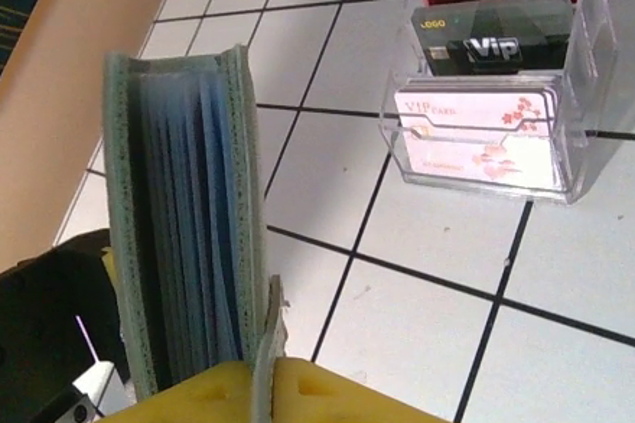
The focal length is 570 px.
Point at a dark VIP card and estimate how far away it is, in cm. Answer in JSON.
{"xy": [501, 35], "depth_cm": 30.2}
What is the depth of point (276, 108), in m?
0.48
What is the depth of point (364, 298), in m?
0.36
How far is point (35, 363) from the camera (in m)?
0.18
